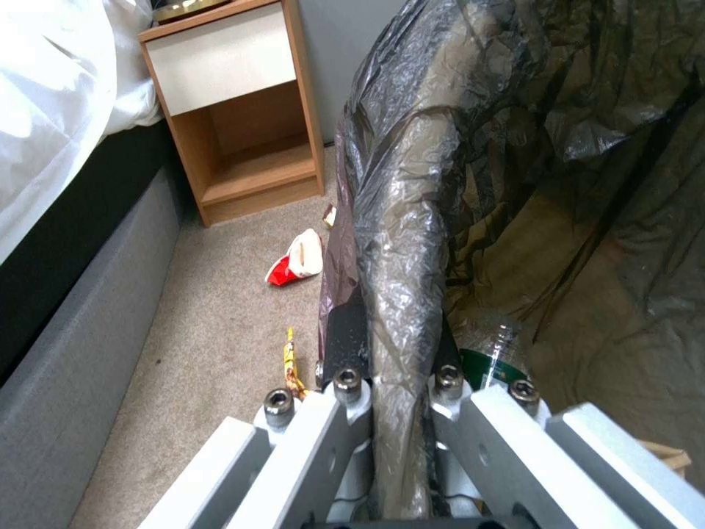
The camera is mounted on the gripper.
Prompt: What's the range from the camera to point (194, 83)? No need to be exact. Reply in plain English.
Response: The estimated depth of point (194, 83) from the camera is 93 centimeters.

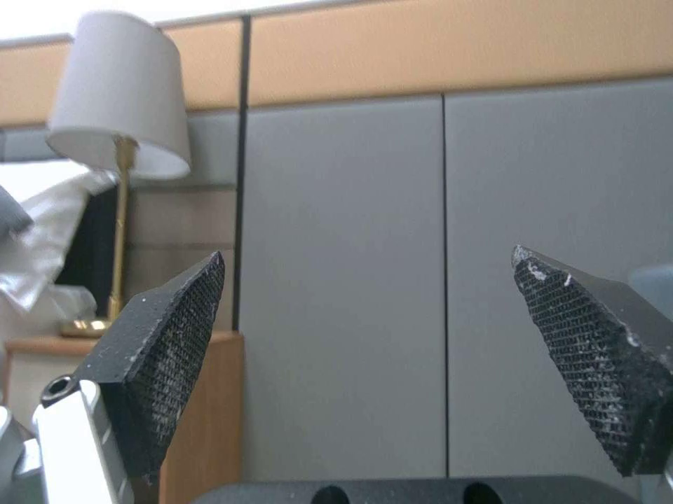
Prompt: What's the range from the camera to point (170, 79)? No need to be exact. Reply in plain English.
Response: The estimated depth of point (170, 79) from the camera is 81 centimeters.

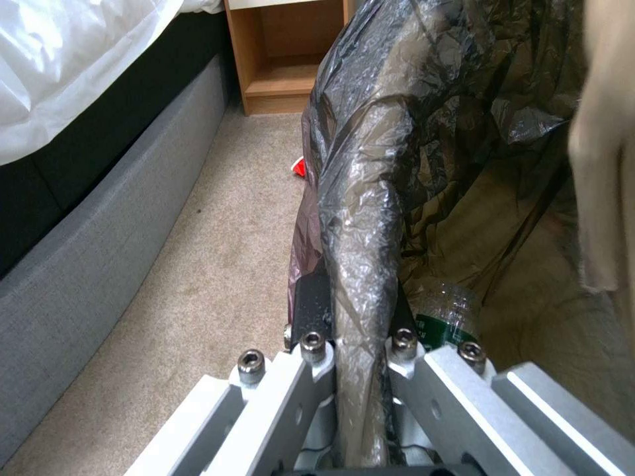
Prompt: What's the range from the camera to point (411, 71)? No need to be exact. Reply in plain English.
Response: The estimated depth of point (411, 71) from the camera is 13 centimeters.

